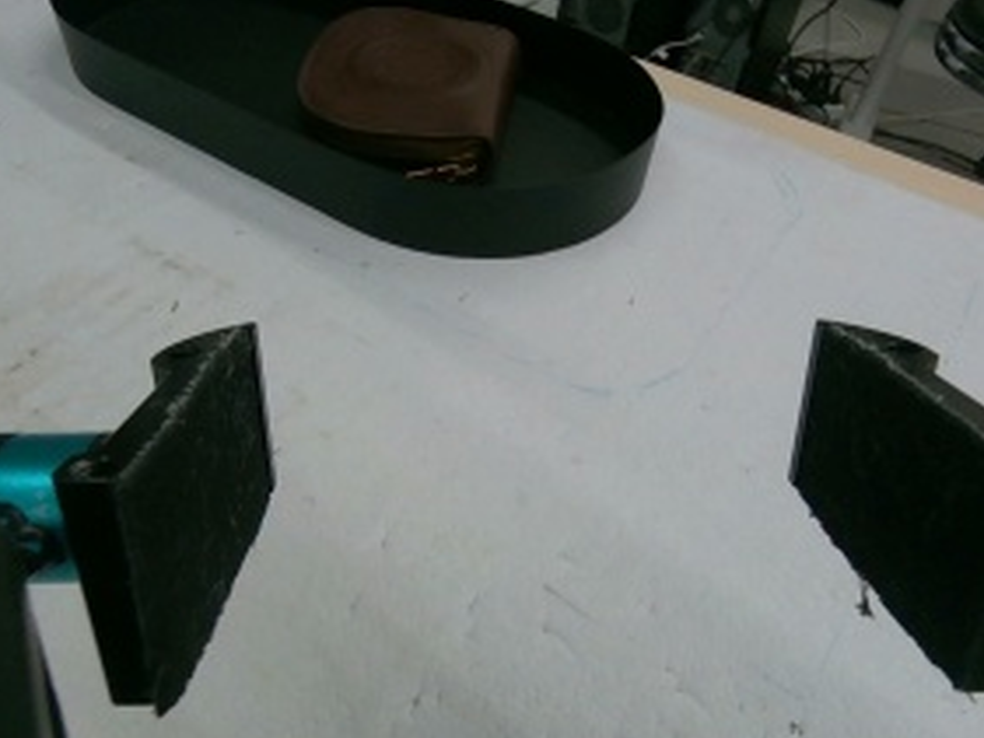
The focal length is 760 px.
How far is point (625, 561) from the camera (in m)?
0.193
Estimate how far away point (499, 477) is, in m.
0.208
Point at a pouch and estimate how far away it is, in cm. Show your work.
Position in the image: (411, 82)
Endpoints: (298, 70), (505, 111)
Size in pixels = sqrt((505 - 298)^2 + (111 - 70)^2) = 211 px
Actual size: about 8.6 cm
Depth = focal length * actual size / size in pixels = 760 * 8.6 / 211 = 31.0 cm
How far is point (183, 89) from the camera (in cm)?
29.4
